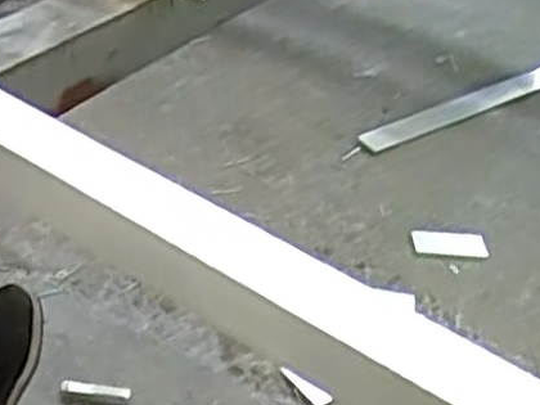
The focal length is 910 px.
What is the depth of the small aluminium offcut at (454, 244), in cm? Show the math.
Endpoints: (411, 242), (487, 247)
Actual size ~ 11.5 cm
Size in pixels = sqrt((487 - 411)**2 + (247 - 242)**2) = 76 px
Depth = focal length * actual size / size in pixels = 910 * 11.5 / 76 = 137.7 cm
